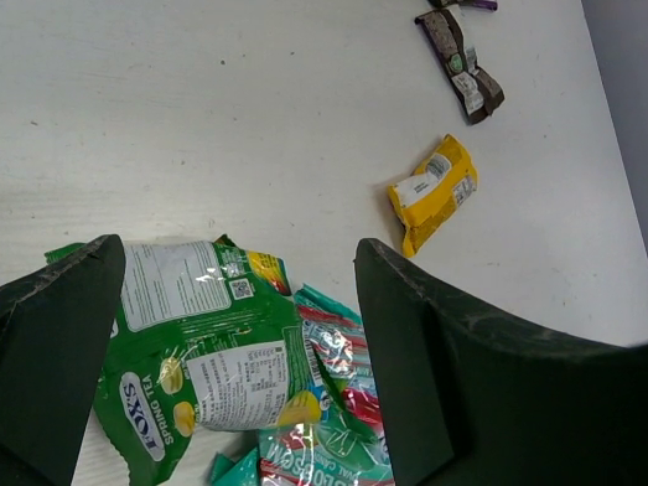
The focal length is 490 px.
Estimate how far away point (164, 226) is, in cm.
31.2
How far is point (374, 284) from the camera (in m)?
0.125
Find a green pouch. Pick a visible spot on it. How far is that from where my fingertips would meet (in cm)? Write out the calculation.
Where the fingertips would meet: pixel (236, 248), depth ≈ 14.9 cm
Green pouch: pixel (195, 350), depth ≈ 25.0 cm
Ahead = object depth - fingertip depth = 25.0 - 14.9 = 10.1 cm
Right of the fingertips ≈ -2.5 cm
Down from the fingertips ≈ 6.4 cm
Total distance = √(ahead² + right² + down²) = √(10.1² + (-2.5)² + 6.4²) = 12.2 cm
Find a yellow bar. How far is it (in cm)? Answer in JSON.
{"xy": [433, 191], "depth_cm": 41.9}
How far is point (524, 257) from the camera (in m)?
0.506
